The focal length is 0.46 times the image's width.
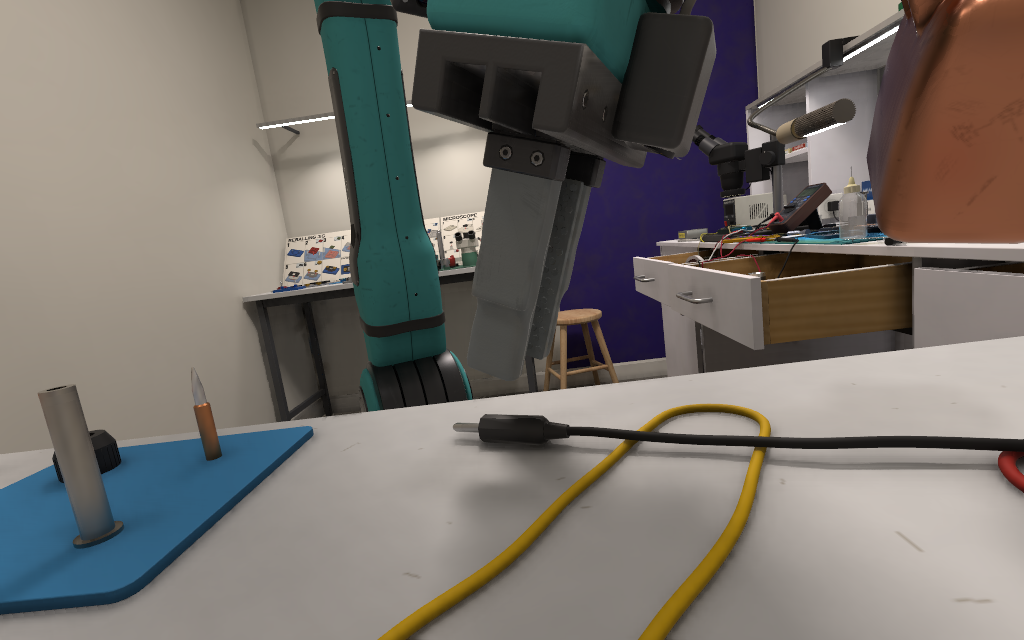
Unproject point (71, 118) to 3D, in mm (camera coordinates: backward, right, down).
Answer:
(-1472, -1338, -612)

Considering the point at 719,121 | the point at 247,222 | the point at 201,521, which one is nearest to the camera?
the point at 201,521

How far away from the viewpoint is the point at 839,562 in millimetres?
112

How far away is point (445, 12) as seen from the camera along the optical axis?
0.405 feet

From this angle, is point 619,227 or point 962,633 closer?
point 962,633

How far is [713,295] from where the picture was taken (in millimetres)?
933

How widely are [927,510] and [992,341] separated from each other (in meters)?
0.191

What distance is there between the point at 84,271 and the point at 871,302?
1977mm

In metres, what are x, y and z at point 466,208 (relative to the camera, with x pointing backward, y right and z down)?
(-2.632, -0.247, -0.606)

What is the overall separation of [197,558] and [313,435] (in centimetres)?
9.8

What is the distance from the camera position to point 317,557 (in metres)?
0.141

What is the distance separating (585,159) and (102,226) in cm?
190.3

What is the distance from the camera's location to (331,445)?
229 mm

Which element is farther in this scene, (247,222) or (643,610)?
(247,222)

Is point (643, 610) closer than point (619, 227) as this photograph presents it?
Yes

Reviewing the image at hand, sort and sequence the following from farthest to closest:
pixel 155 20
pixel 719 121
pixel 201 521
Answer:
pixel 719 121 → pixel 155 20 → pixel 201 521

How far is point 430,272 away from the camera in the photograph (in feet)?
2.046

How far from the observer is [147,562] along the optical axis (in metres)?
0.144

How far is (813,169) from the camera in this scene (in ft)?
5.620

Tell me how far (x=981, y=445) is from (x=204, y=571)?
0.231m

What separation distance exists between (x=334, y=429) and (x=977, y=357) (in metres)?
0.316

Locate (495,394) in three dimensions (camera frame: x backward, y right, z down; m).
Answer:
(-2.782, -0.095, 0.428)

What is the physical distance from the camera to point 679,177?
2.554 metres
